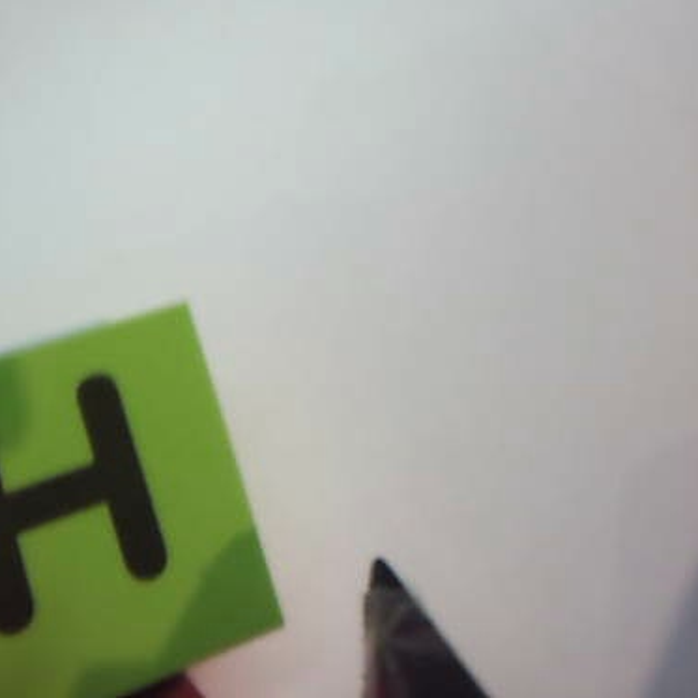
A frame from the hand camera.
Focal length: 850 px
| left or right from the gripper to the lime green block | left |
| the lime green block along-axis offset from fingertips | 3 cm |
